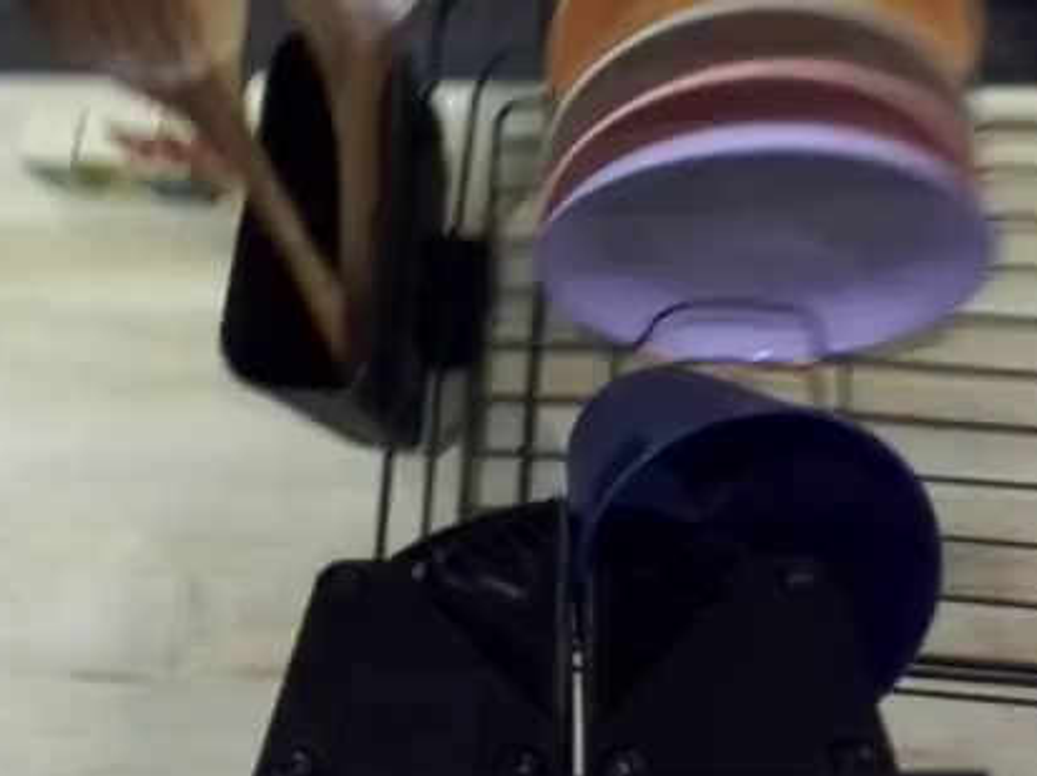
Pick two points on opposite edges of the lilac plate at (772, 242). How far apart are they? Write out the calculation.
Physical size ≈ 16.6 cm
Opposite edges: (538, 243), (990, 243)
Apparent size = 990 − 538 = 452 px
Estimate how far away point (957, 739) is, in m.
0.40
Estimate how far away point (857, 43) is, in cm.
30.8
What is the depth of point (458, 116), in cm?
49.4
